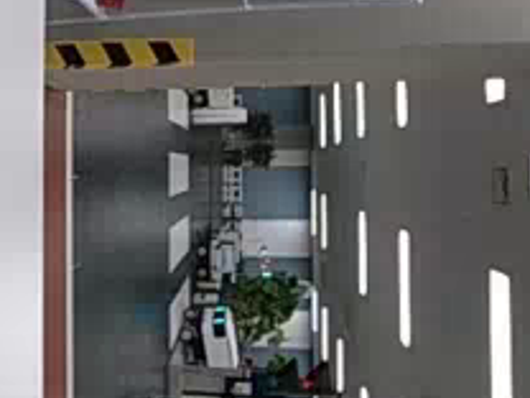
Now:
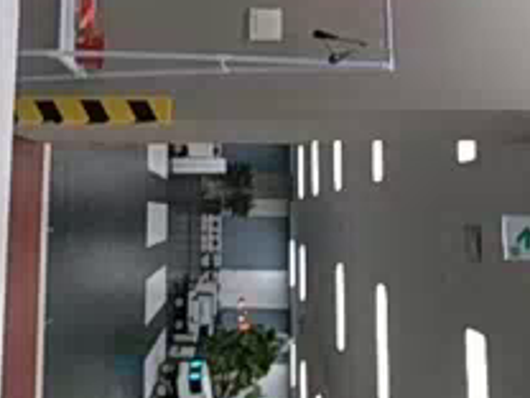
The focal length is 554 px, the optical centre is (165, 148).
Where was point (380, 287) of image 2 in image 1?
[403, 232]
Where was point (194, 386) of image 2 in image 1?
[219, 330]
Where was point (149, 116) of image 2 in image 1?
[171, 57]
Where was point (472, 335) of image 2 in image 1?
[496, 276]
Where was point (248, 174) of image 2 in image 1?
[269, 124]
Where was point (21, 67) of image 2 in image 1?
[46, 16]
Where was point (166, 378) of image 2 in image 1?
[191, 324]
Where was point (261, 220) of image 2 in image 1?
[282, 171]
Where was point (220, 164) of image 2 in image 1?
[240, 114]
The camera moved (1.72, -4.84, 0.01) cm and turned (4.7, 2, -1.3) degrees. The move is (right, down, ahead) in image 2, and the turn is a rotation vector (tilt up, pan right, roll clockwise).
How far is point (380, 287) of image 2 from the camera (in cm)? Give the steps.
Match in image 1: (403, 232)
Lens distortion: small
Without the rotation = (403, 232) rotated by (-4.7, -2, 1.3) degrees = (382, 283)
Disparity in y = 283 - 287 = -4 px, too small to triangulate
Estimated depth ≈ 610.6 cm
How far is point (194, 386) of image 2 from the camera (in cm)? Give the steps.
Match in image 1: (219, 330)
Lens distortion: small
Without the rotation = (219, 330) rotated by (-4.7, -2, 1.3) degrees = (196, 382)
Disparity in y = 382 - 386 = -4 px, too small to triangulate
Estimated depth ≈ 707.1 cm
